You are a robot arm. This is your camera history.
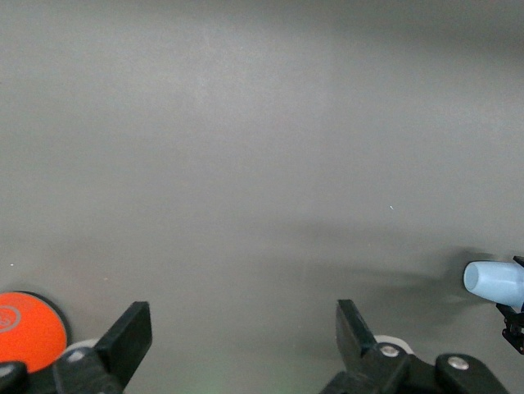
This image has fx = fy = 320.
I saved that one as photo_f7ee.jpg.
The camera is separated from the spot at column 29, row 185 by 22.7 inches.
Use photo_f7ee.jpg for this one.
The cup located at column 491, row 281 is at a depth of 20.4 inches.
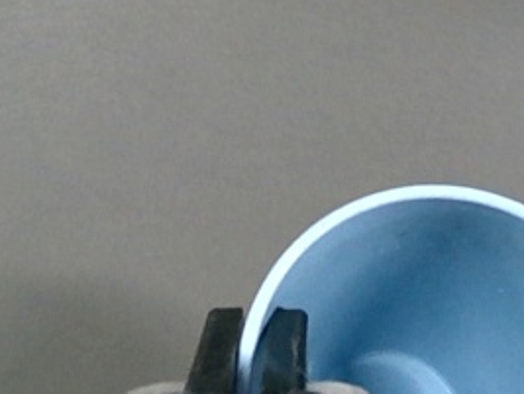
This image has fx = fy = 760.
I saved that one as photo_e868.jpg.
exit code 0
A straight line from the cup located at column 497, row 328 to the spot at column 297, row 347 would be 2.5 inches long.
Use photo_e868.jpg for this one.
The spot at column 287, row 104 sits 14.7 inches from the camera.
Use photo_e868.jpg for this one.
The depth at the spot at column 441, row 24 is 14.7 inches.
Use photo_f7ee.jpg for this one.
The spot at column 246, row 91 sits 20.9 inches from the camera.
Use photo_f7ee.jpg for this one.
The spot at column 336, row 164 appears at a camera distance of 21.5 inches.
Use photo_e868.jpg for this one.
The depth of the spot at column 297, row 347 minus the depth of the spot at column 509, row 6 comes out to -8.8 inches.
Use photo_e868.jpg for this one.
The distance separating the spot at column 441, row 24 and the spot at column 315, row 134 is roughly 3.4 inches.
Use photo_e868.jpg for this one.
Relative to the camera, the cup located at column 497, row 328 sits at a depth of 7.4 inches.
